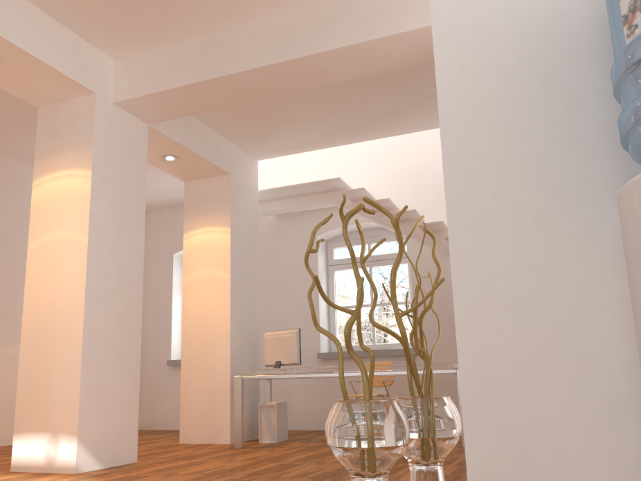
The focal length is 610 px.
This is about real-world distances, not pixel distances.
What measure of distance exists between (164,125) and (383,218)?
2964 millimetres

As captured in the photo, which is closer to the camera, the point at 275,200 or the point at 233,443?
the point at 233,443

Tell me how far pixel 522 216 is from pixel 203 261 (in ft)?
19.3

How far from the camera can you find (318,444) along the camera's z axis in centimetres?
612

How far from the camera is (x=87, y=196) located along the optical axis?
4875mm

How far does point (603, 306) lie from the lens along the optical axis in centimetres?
129

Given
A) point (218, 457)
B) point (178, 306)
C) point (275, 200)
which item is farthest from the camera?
point (178, 306)

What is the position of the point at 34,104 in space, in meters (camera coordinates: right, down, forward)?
(-2.45, -1.16, 5.23)

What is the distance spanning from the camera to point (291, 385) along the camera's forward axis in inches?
328

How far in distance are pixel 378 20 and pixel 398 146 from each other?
4085mm

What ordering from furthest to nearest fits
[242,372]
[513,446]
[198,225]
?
[198,225]
[242,372]
[513,446]

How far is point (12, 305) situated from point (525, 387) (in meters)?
7.20

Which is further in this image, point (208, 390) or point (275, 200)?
point (275, 200)

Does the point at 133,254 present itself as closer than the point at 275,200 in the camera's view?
Yes

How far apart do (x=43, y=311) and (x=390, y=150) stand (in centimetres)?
518

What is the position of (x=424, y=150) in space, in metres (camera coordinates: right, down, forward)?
(1.40, -1.21, 8.32)

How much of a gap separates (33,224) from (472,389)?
181 inches

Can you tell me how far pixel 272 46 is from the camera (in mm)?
4748

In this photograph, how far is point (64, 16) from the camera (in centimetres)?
470

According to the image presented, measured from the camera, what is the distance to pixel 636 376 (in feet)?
4.08

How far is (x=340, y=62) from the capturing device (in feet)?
15.5

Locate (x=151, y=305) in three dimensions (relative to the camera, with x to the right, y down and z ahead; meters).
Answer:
(-2.61, 1.01, 9.45)

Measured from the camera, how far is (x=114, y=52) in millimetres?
5222
